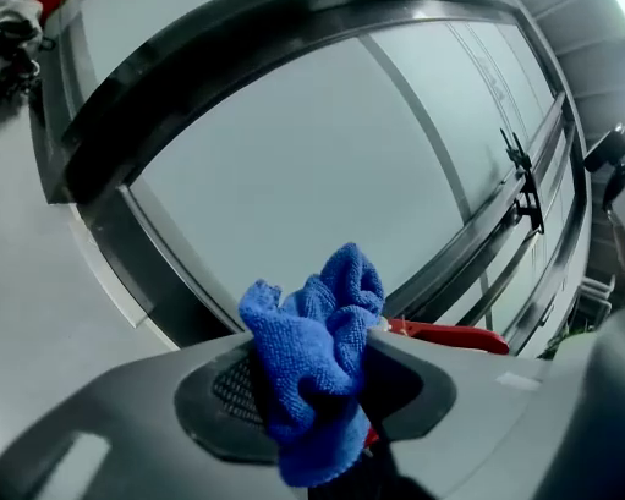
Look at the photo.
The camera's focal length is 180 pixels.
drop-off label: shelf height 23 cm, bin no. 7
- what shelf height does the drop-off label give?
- 23 cm
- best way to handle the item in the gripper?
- It's soft and crumpled, so keep a firm pinch on it and watch that the loose folds don't snag.
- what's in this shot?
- A wrist-camera view of a bunched blue cloth held at the gripper, in front of pale panels with dark frames.
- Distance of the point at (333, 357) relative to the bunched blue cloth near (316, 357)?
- 1.2 cm
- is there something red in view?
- Yes, near the gripper.
